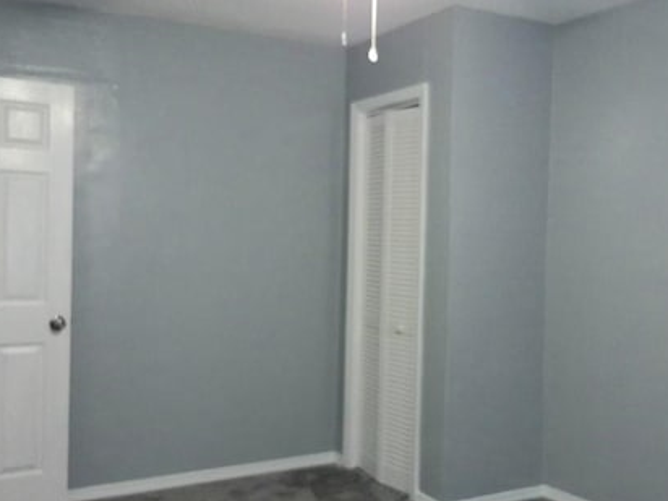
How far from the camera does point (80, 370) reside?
3878 mm

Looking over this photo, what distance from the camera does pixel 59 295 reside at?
12.1ft

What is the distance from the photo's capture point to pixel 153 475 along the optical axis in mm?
4045

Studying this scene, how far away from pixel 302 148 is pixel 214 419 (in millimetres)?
1515

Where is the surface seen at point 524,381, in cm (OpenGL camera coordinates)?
(94, -64, -395)

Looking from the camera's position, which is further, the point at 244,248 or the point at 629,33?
the point at 244,248

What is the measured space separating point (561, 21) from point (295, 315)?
79.1 inches

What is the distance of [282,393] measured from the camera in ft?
14.4

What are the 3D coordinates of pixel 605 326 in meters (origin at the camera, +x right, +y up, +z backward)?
(1.25, -0.35, -3.69)

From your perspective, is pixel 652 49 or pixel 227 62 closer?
pixel 652 49

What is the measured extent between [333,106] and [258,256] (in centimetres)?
94

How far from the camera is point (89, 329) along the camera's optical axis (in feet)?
12.8

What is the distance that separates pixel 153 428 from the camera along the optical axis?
405 cm

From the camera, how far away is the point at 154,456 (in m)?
4.05

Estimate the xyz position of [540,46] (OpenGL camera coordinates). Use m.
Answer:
(1.00, 0.99, -3.98)

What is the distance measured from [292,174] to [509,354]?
1.50 metres

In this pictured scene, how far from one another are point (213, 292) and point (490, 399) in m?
1.50

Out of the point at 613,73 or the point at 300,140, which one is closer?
the point at 613,73

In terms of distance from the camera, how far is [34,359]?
3.64 metres

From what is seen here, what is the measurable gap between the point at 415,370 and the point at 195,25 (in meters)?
2.03

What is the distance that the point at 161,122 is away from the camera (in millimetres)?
4069
